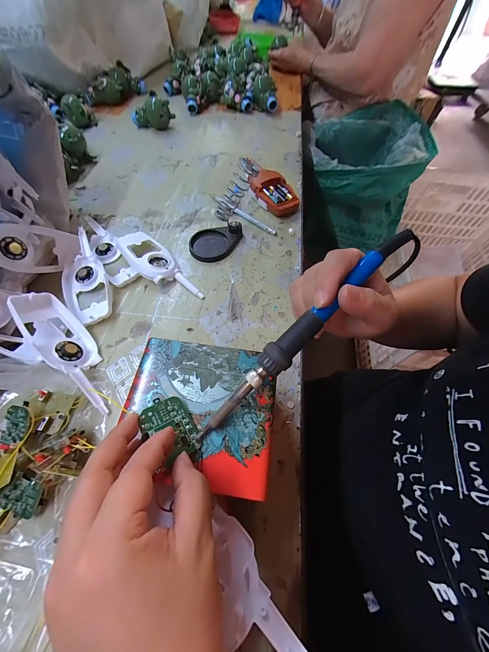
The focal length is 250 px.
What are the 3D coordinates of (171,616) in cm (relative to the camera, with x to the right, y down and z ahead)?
(-2.7, 11.0, 9.4)

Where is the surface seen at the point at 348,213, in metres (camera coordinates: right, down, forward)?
(0.298, -0.321, 0.710)

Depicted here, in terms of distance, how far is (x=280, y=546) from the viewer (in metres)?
0.221

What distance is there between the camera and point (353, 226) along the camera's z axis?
29.41 inches

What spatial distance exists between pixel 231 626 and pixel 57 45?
104.4 centimetres

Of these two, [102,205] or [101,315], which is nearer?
[101,315]

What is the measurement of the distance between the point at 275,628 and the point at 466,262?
158.8 cm

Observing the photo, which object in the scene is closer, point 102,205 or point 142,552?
point 142,552

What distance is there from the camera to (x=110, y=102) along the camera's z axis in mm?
699

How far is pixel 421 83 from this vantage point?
753 mm

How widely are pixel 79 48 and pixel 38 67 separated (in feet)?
0.519

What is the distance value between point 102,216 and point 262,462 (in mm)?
485

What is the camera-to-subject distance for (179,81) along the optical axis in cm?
74.1

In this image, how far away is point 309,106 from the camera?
84.3cm

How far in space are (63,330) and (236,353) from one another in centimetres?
24.5

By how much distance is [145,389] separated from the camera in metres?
0.200

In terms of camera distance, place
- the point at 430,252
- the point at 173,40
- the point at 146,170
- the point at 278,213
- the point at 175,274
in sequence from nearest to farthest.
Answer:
the point at 175,274, the point at 278,213, the point at 146,170, the point at 173,40, the point at 430,252

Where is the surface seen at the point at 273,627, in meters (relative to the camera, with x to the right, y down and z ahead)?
(0.017, 0.173, 0.142)

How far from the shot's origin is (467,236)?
1196mm

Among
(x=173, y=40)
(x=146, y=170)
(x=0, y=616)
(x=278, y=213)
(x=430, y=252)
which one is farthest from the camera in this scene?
(x=430, y=252)

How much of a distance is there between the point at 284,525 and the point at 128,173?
2.120ft

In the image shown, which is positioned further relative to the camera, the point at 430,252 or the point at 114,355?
the point at 430,252

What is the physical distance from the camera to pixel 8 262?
0.311 metres
